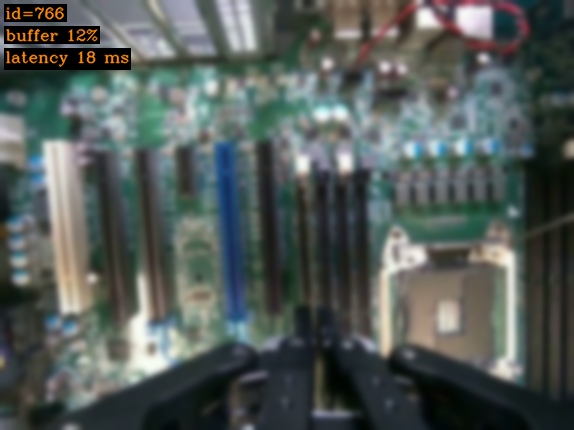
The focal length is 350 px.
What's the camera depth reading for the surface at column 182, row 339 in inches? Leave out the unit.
7.6
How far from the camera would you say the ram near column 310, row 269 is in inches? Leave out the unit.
7.5
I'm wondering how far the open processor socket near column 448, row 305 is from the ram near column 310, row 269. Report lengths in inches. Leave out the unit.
3.1
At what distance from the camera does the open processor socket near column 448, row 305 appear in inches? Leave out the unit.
7.6
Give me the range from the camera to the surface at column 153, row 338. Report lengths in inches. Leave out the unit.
7.6
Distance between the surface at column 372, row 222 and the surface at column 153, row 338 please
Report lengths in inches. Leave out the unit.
5.3
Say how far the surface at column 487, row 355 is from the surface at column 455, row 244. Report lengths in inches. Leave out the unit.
2.6
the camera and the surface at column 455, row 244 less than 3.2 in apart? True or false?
false
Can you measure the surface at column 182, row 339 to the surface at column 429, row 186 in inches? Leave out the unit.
6.2
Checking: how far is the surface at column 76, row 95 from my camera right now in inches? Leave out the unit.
7.2
